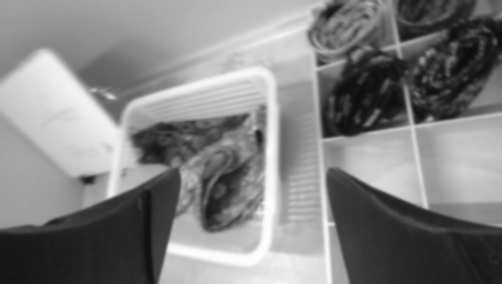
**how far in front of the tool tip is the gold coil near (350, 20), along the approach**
Along the tool axis, the gold coil near (350, 20) sits beyond the tool tip by 28.2 centimetres.

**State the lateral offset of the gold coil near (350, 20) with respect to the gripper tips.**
The left/right gap between the gripper fingers and the gold coil near (350, 20) measures 13.5 centimetres right.

